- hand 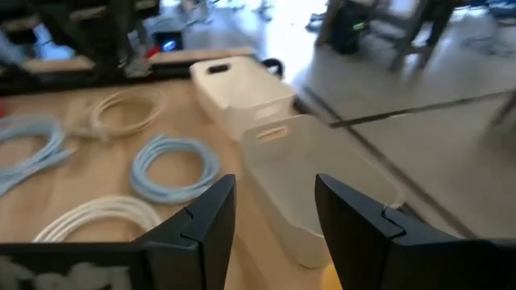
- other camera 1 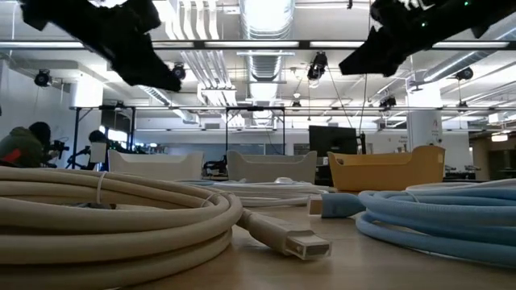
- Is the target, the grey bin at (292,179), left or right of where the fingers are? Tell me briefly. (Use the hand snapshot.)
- Confirmed: right.
